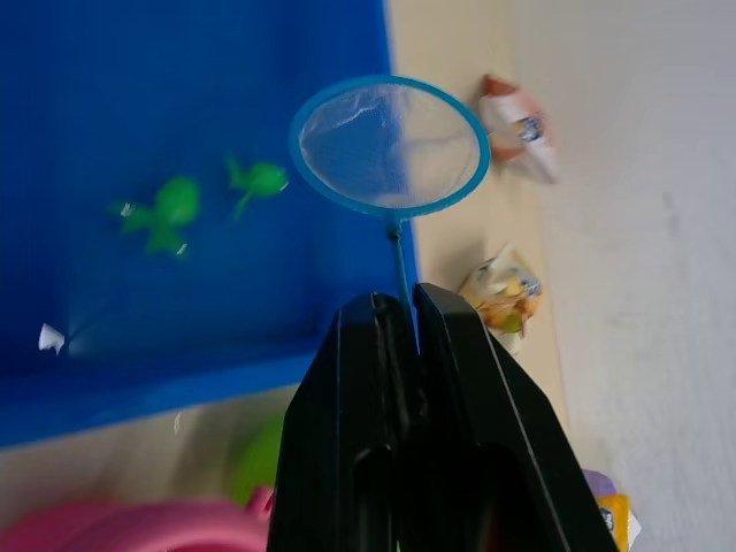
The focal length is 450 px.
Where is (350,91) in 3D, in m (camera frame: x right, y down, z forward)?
(-0.007, -0.075, 0.188)

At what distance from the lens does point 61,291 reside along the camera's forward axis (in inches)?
7.91

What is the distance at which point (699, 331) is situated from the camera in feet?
1.810

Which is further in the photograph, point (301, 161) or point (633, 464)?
point (633, 464)

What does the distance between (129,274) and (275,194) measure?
0.094 m

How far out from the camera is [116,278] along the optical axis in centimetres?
21.5

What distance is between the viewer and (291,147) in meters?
0.172

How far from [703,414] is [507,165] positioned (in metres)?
0.390

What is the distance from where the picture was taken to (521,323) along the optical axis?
439 mm

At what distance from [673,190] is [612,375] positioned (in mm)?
255

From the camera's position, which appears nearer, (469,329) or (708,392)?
(469,329)

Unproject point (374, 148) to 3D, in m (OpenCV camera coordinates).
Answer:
(0.003, -0.049, 0.179)

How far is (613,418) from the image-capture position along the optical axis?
60.9 centimetres

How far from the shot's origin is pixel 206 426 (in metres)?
0.239

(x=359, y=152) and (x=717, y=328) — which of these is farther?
(x=717, y=328)

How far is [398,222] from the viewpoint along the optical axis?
0.164 meters

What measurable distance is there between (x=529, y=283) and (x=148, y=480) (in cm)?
36.3
